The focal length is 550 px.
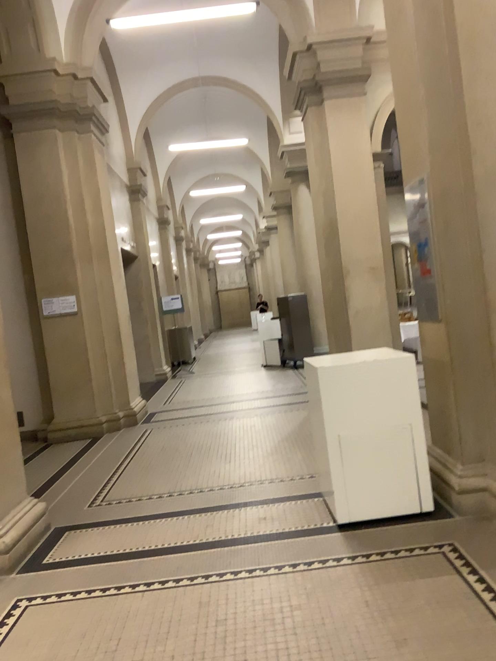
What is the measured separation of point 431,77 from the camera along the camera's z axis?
3.29m

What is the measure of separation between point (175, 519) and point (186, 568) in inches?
29.7

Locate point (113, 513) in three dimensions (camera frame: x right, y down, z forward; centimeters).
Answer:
(-99, 136, 403)

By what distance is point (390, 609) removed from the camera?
2.44 metres

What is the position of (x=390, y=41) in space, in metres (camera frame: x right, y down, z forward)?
(0.96, -1.95, 3.73)

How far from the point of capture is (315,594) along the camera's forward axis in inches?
104

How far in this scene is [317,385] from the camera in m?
3.41

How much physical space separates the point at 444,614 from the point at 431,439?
4.84ft

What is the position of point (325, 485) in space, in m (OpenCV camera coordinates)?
(0.53, 1.09, 3.82)

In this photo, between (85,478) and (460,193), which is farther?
(85,478)

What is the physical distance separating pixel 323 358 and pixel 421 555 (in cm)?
123

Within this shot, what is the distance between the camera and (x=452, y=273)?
3.36 meters

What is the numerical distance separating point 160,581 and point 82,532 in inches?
41.2

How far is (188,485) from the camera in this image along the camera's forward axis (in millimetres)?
4441

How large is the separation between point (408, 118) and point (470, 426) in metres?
1.95

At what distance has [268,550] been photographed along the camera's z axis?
3.16 metres

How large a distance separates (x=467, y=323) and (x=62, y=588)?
2.76 metres

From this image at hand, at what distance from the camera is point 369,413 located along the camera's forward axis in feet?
11.0

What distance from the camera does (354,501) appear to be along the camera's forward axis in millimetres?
3363
